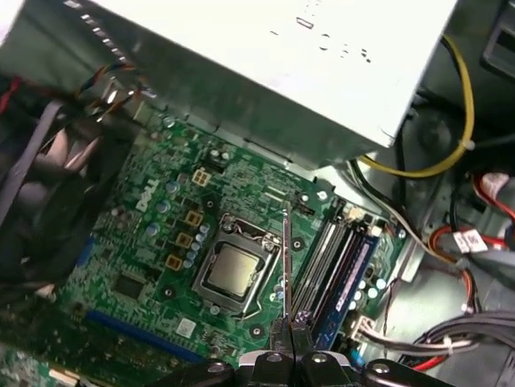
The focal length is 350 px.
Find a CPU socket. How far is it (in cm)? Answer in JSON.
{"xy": [242, 257], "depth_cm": 27.1}
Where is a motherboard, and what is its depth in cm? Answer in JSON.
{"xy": [175, 284], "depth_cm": 27.3}
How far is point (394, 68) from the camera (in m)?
0.140
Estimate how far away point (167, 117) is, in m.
0.271
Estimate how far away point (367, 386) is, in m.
0.104
